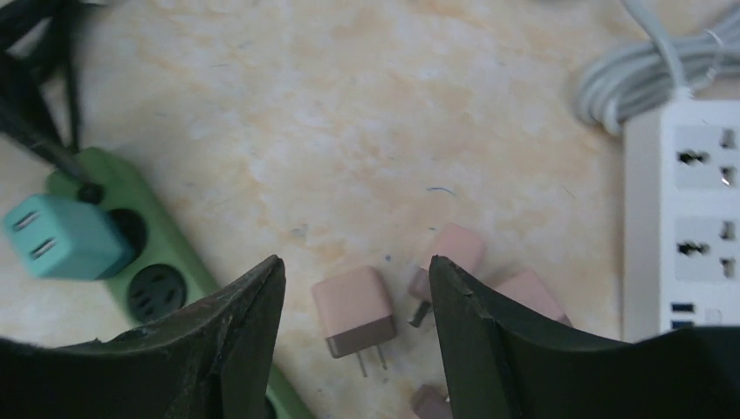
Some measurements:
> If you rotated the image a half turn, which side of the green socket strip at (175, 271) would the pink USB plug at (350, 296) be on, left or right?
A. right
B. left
B. left
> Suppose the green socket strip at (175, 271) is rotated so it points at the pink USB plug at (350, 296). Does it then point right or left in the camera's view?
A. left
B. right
B. right
